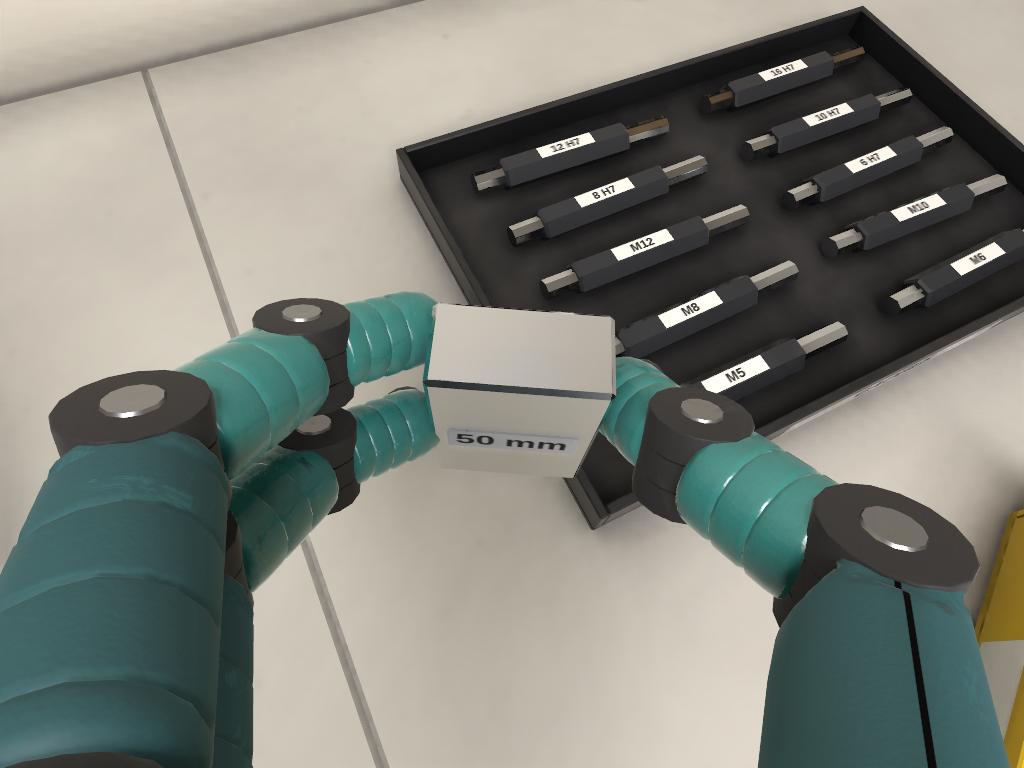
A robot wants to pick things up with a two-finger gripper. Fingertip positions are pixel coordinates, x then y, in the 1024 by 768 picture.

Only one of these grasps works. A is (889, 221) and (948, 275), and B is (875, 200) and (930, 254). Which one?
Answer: B

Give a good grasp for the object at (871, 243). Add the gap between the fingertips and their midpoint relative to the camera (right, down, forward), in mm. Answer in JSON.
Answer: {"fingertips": [[891, 198], [937, 248]], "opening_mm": 35, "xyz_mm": [203, -81, 298]}

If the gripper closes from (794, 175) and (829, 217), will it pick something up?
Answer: Yes

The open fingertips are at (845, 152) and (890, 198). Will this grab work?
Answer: Yes

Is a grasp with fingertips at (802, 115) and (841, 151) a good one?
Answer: Yes

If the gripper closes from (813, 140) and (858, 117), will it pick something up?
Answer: No

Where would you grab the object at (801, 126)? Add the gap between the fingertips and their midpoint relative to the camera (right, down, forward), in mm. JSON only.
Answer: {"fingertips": [[807, 111], [846, 152]], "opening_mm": 34, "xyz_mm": [173, -139, 324]}

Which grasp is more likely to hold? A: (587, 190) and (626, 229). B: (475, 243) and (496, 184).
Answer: A

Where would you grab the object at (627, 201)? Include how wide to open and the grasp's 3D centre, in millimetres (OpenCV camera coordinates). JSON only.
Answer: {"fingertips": [[593, 184], [629, 233]], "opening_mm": 34, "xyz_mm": [49, -87, 292]}

